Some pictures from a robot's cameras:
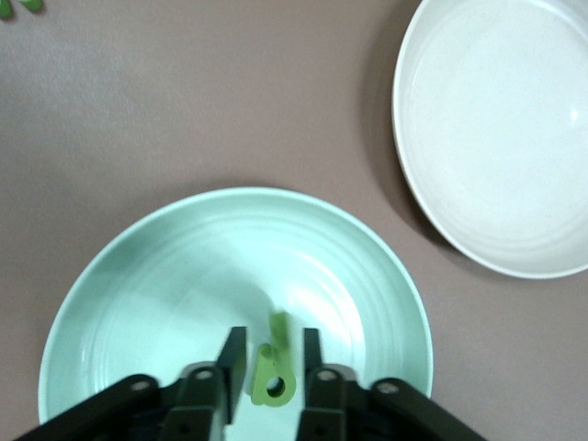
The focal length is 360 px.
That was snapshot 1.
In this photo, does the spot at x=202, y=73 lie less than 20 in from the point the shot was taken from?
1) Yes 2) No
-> 1) Yes
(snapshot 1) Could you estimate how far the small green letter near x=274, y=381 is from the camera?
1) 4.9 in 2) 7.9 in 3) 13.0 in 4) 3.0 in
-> 2) 7.9 in
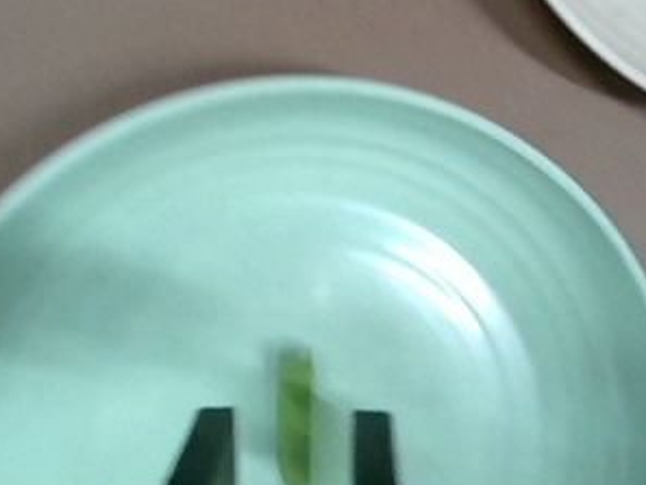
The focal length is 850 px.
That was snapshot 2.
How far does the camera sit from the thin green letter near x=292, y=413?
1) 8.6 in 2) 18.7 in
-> 1) 8.6 in
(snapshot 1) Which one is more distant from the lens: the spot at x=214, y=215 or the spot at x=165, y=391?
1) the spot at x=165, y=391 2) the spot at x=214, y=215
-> 2) the spot at x=214, y=215
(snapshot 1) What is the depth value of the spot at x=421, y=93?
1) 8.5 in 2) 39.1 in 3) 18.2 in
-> 1) 8.5 in
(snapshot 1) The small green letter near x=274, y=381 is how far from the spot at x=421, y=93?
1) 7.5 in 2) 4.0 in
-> 1) 7.5 in
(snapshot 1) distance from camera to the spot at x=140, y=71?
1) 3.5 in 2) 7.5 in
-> 2) 7.5 in
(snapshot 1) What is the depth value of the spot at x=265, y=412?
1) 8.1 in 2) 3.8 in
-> 1) 8.1 in
